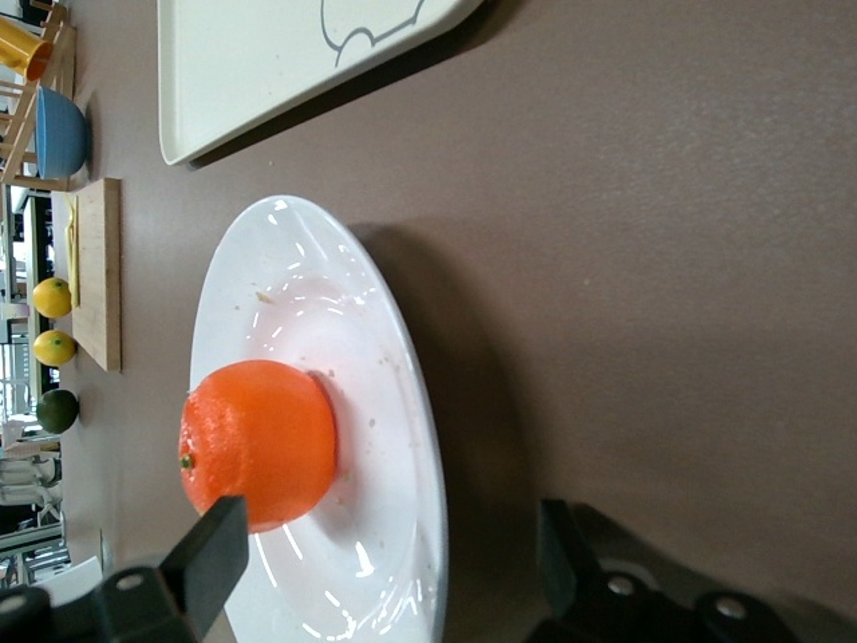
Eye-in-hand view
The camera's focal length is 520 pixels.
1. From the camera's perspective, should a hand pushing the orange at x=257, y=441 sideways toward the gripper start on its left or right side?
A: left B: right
A
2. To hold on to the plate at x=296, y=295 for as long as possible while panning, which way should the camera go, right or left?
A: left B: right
A
